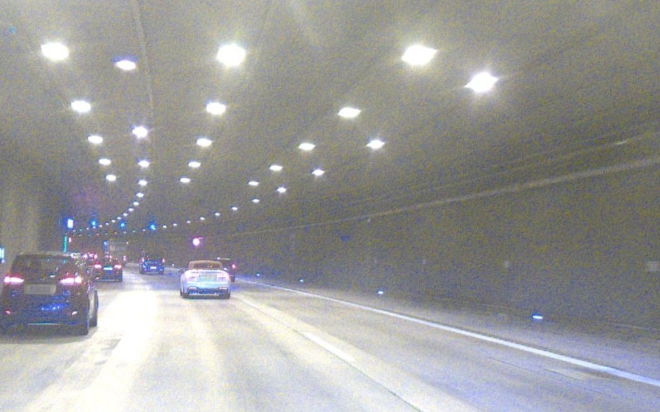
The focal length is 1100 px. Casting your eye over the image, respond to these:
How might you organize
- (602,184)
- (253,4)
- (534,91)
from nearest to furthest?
(253,4), (534,91), (602,184)

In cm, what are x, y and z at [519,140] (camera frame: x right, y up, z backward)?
(520, 170, -3098)

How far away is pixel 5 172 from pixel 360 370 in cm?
2566

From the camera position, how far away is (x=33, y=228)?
157ft

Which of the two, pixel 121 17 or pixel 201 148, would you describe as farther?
pixel 201 148

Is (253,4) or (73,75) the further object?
(73,75)

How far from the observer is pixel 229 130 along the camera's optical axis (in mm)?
31898

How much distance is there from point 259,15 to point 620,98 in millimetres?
9599

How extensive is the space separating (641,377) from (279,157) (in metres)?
25.4

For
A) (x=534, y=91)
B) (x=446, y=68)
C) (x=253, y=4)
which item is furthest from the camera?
(x=534, y=91)

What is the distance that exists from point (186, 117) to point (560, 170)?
33.2ft

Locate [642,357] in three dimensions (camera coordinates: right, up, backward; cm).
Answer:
(509, -237, -1838)

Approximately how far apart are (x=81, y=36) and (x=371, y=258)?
36452mm

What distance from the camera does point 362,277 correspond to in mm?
55937

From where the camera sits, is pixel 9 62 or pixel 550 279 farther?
pixel 550 279

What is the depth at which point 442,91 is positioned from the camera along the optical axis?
23419 millimetres

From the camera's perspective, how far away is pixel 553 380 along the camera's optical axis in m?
14.4

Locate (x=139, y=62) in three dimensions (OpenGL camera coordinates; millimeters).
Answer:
(-3600, 2577, -20567)

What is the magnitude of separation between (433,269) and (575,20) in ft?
87.7

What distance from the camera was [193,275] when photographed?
131 ft

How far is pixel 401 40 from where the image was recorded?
17.9 m

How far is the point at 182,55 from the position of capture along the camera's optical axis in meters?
20.5

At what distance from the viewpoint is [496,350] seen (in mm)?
19294
